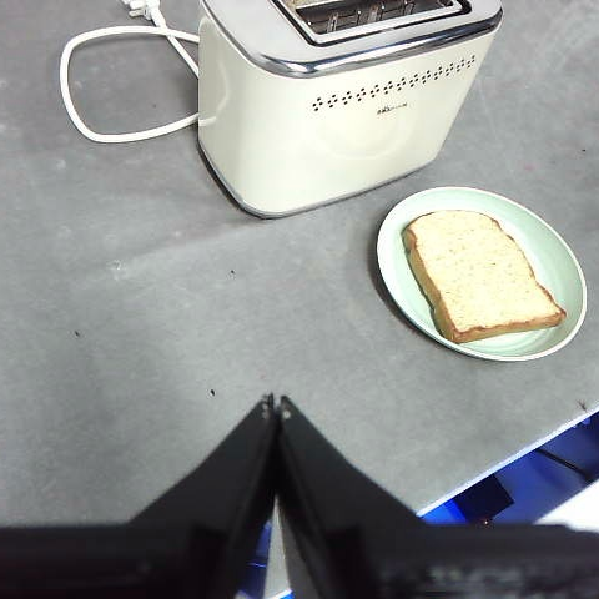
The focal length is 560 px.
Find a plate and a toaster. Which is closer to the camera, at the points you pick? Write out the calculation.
Plate: at (553, 261), depth ≈ 57.8 cm
Toaster: at (331, 99), depth ≈ 44.5 cm
Comparison: 44.5 < 57.8
Answer: toaster
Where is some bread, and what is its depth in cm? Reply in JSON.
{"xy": [472, 271], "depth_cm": 52.9}
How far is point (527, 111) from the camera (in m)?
0.711
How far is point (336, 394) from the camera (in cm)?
47.4
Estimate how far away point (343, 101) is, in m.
0.454
